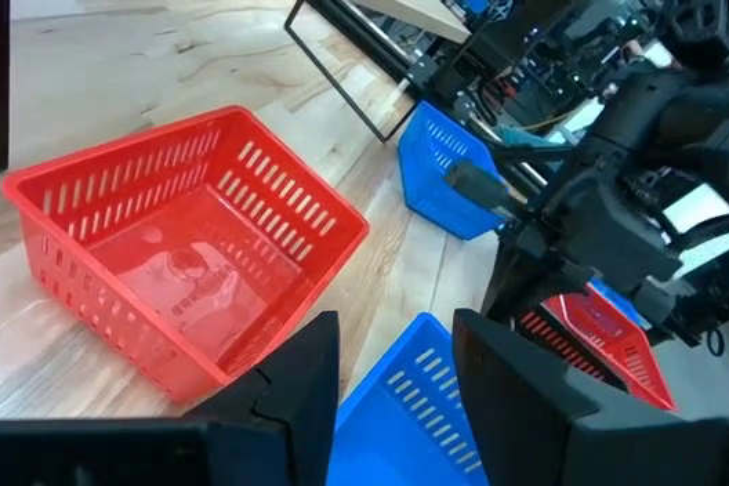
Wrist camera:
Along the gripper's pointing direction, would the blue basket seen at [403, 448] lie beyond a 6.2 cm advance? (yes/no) Yes
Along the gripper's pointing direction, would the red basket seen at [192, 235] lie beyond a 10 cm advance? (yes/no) Yes
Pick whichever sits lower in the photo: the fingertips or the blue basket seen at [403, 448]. The blue basket seen at [403, 448]
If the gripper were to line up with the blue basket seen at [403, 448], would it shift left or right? right
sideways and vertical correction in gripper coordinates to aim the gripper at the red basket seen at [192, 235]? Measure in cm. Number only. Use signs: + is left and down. (10.9, 2.7)
